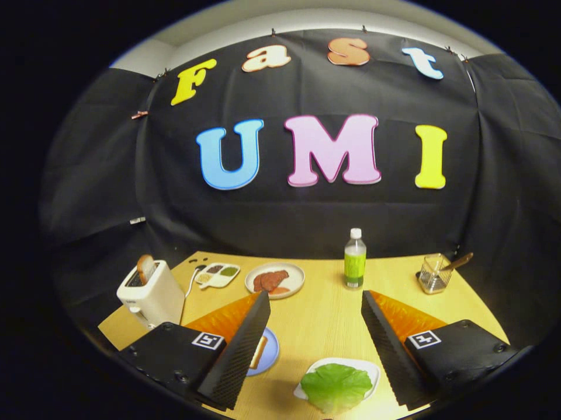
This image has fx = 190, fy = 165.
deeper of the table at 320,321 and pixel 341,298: pixel 341,298
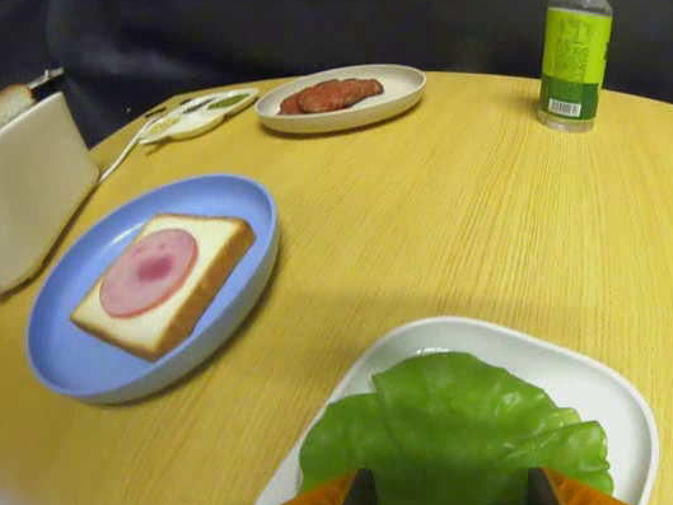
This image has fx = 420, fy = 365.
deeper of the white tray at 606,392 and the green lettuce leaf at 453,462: the white tray
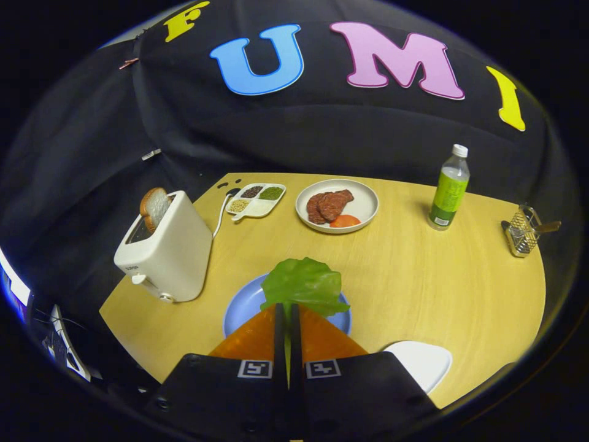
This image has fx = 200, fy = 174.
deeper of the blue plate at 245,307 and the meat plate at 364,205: the meat plate
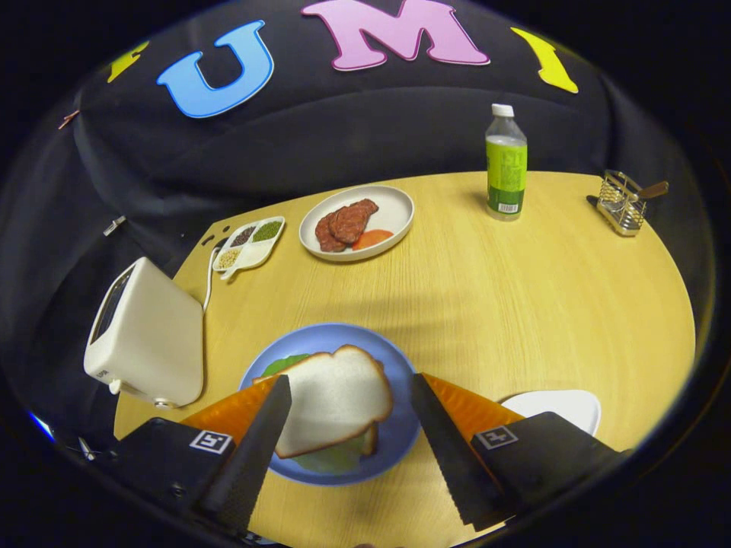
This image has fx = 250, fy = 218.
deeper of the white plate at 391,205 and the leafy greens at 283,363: the white plate
